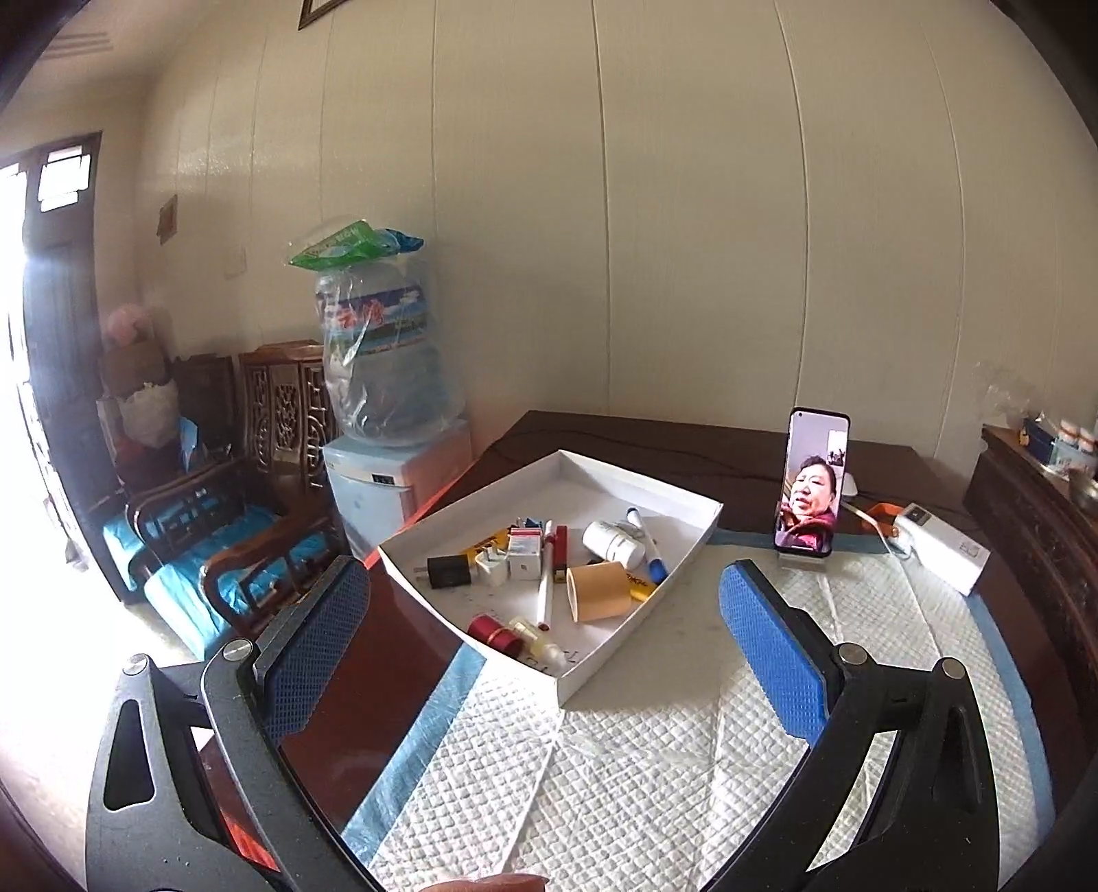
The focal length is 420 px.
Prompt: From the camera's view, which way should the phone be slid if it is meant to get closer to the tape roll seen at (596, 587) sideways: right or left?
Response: Left.

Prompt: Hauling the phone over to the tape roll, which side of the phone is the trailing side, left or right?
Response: Right.

